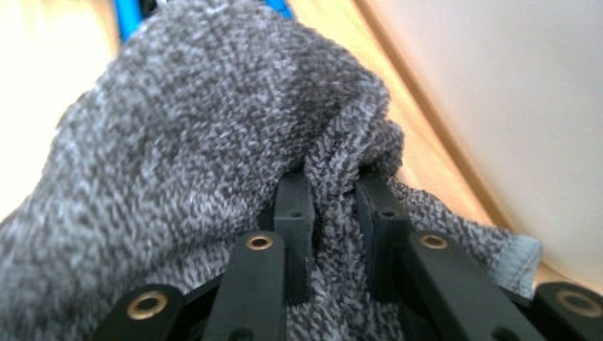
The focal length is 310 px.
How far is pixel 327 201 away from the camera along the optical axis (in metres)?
0.088

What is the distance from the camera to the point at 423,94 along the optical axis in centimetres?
13.9

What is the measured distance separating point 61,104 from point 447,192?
0.511 feet

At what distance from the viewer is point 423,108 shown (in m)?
0.136

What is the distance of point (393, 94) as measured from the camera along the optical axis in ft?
0.452

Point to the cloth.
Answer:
(184, 176)

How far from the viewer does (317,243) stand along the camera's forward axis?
8.5cm

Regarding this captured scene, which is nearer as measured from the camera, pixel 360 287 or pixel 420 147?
pixel 360 287

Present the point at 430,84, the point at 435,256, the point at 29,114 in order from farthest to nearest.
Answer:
1. the point at 430,84
2. the point at 29,114
3. the point at 435,256

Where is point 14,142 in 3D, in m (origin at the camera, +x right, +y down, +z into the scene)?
(-0.105, -0.010, 0.112)

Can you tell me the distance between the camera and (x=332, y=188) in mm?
87

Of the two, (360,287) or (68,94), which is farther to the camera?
(68,94)

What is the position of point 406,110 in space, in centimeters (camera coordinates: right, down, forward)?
(4.6, -2.7, 13.5)

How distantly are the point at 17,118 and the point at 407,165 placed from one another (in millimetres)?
152

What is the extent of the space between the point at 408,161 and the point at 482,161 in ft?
0.111

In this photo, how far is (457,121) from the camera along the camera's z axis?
139mm

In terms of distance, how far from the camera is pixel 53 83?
12.3 cm

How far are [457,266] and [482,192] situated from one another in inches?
3.02
